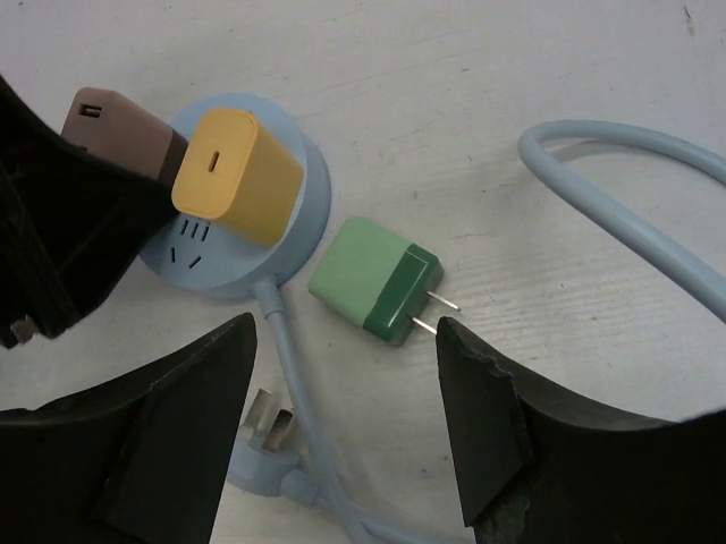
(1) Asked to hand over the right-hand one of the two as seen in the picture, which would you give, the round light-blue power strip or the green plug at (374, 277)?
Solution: the green plug
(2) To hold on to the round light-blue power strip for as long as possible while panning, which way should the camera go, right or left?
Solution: left
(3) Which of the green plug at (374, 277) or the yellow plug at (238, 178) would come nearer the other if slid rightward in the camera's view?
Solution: the yellow plug
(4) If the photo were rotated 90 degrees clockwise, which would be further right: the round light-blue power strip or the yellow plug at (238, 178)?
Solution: the yellow plug
